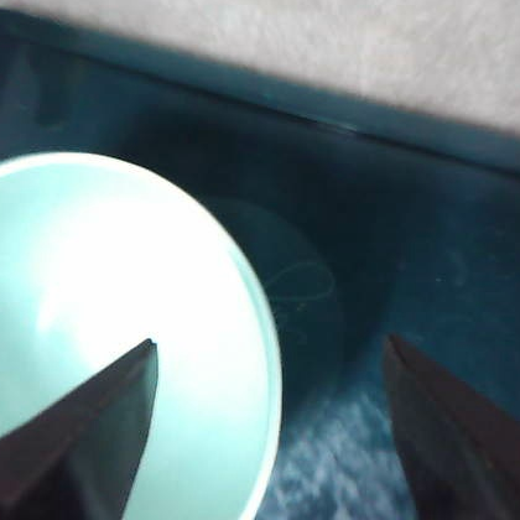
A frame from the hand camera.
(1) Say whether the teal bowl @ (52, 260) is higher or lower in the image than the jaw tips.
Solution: Higher
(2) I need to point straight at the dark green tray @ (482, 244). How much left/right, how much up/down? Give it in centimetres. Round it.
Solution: Right by 7 centimetres, up by 0 centimetres
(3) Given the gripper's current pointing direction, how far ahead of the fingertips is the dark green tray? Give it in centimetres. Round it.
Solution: 6 centimetres
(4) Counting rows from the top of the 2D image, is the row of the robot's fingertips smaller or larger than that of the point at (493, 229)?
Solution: Larger
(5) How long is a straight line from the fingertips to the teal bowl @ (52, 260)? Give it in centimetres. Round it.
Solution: 10 centimetres
